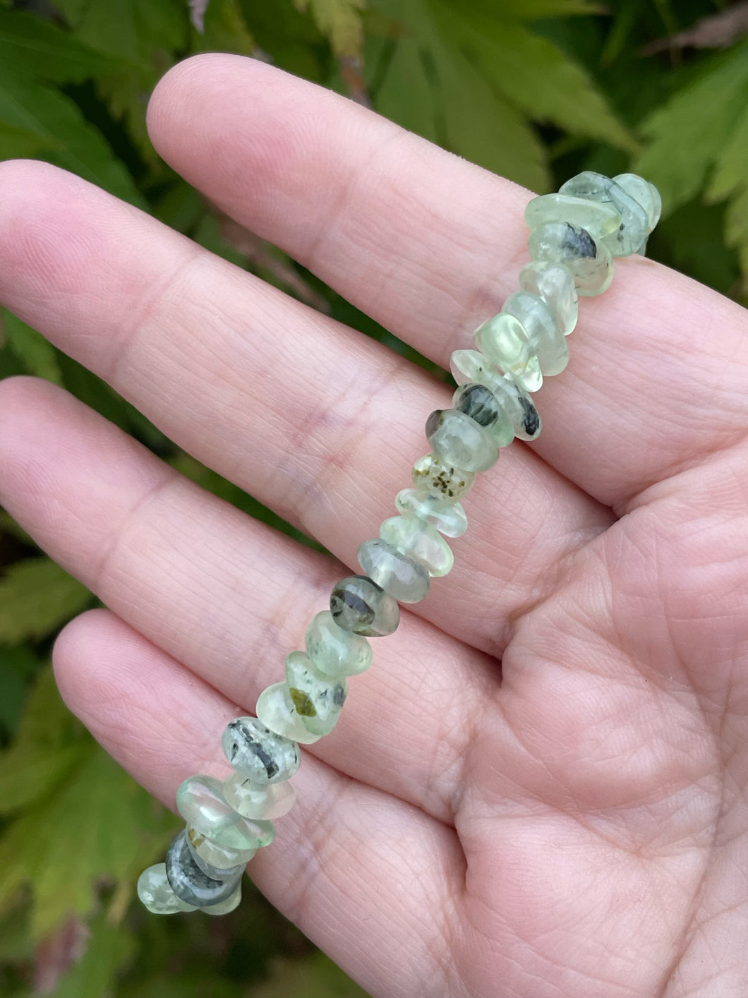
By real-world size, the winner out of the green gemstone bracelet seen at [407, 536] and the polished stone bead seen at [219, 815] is the green gemstone bracelet.
